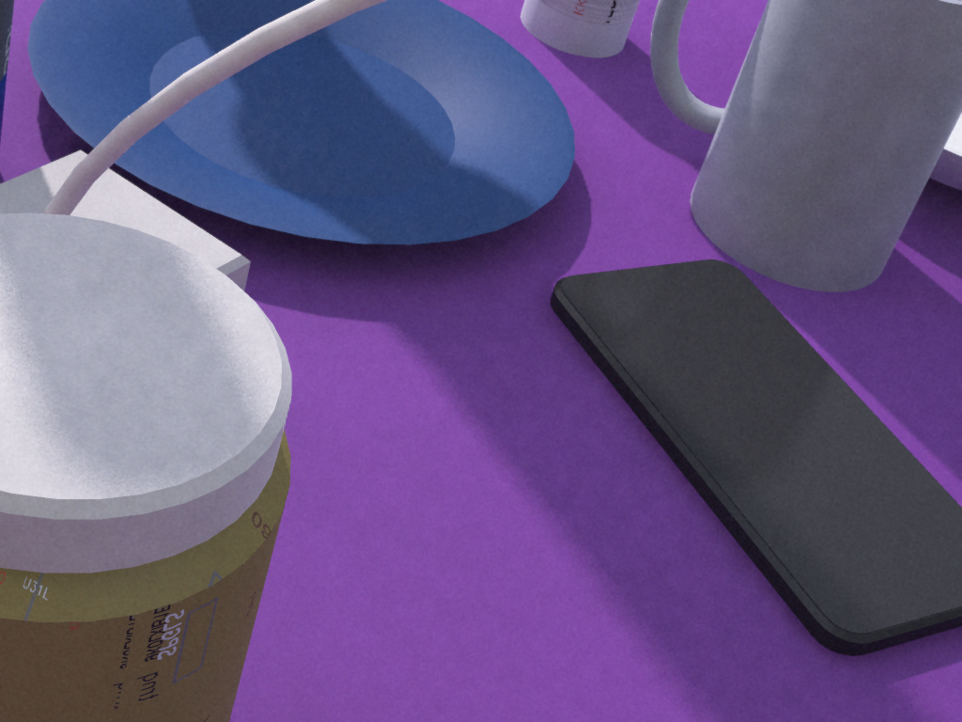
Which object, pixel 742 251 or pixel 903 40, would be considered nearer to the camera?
pixel 903 40

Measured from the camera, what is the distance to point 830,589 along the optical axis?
1.450 feet

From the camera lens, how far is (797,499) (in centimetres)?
46.8

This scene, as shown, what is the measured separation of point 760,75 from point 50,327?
1.135ft

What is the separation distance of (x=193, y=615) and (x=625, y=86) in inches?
17.40

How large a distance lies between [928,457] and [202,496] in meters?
0.33

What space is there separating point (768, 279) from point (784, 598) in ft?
0.52

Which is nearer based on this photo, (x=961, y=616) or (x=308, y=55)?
(x=961, y=616)

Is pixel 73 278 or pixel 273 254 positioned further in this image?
pixel 273 254

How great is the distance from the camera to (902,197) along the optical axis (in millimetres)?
559

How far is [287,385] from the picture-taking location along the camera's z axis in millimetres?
265

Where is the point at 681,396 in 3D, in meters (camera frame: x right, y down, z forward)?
(0.060, 0.011, 0.492)

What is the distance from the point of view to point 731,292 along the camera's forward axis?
1.785 ft

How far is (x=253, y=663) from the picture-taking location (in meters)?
0.38

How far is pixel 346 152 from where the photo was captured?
0.56 metres

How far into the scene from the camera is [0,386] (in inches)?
9.67

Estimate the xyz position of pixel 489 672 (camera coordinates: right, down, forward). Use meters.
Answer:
(0.002, 0.075, 0.399)

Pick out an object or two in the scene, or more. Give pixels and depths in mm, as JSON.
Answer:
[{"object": "plate", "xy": [318, 115], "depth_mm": 572}]
